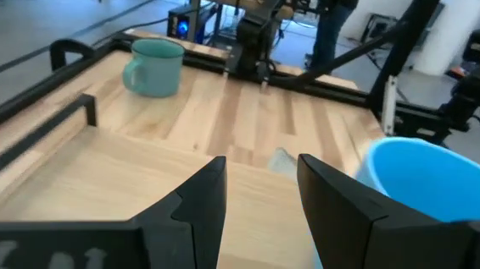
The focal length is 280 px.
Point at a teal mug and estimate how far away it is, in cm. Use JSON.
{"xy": [151, 74], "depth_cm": 54.8}
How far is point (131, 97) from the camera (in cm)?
56.8
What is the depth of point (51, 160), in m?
0.205
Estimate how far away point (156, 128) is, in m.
0.503
